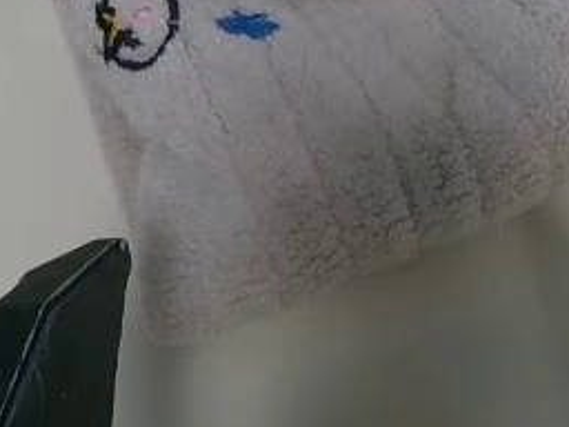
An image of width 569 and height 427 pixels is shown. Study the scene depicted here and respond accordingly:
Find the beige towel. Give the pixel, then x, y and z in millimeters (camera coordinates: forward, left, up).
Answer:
(376, 32), at (172, -18, 36)

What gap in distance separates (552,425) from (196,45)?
95 millimetres

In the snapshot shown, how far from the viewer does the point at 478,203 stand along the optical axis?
16.4cm

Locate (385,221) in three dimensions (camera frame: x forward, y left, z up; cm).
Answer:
(16.2, -1.8, -0.1)

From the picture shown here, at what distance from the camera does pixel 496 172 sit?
165 mm

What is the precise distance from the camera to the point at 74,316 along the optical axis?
0.346ft

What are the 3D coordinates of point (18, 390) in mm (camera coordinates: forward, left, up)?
(89, 27, -18)

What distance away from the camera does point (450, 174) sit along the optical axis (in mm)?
164

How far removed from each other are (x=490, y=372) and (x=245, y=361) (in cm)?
4.3

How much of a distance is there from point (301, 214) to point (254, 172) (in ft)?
0.038

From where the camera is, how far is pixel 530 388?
15.4 cm

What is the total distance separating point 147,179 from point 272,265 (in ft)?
0.094

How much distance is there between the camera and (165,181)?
0.535 feet

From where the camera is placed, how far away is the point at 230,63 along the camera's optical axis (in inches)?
6.64

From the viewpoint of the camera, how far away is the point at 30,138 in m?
0.177
